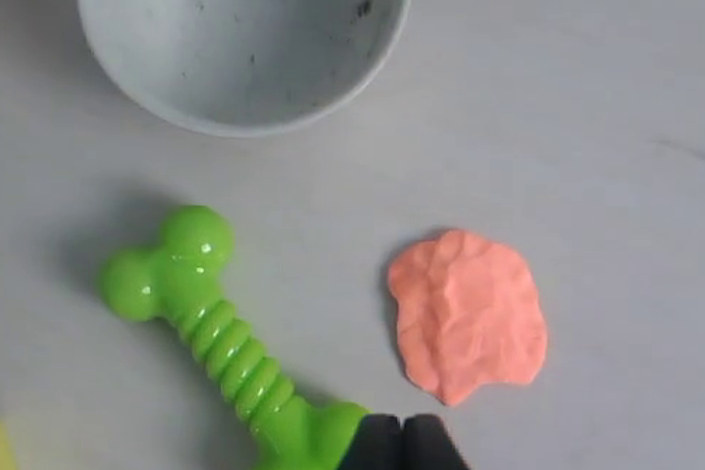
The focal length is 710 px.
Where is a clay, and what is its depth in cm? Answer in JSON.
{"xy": [473, 330], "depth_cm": 29.9}
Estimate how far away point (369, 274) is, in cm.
31.2
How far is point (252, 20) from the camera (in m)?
0.324
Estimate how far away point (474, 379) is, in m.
0.301
